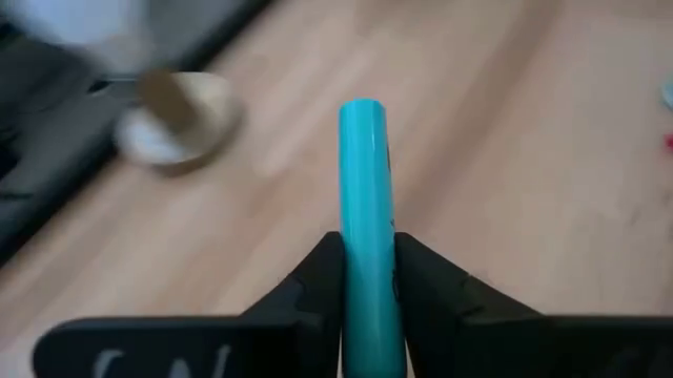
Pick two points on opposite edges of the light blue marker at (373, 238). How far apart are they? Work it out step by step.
True size: about 1.4 cm
Edge pixels: (342, 239), (393, 238)
Size in pixels = sqrt((393 - 342)^2 + (239 - 238)^2) = 51 px
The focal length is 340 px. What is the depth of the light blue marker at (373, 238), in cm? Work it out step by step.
Distance = focal length * true size / size in pixels = 340 * 1.4 / 51 = 9.3 cm
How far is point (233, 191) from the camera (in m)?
0.257
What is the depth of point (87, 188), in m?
0.294
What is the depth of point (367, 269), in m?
0.089
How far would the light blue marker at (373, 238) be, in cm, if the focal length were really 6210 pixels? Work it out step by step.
Distance = focal length * true size / size in pixels = 6210 * 1.4 / 51 = 170.5 cm
